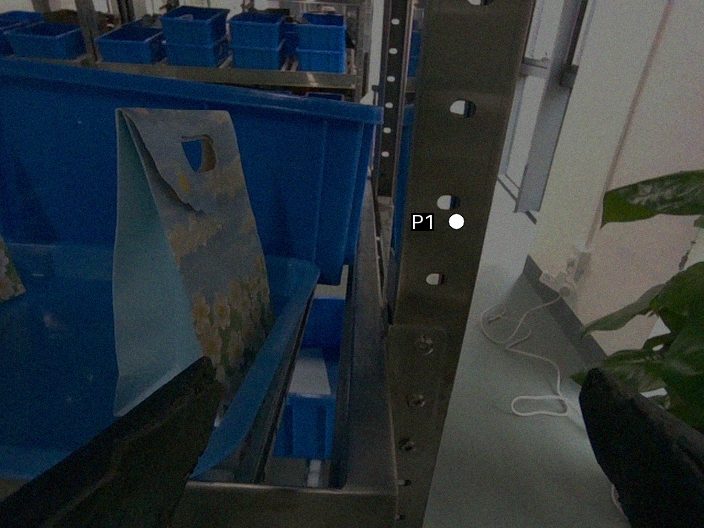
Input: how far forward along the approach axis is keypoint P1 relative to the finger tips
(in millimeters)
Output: ~151 millimetres.
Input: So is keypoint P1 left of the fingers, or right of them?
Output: Right.
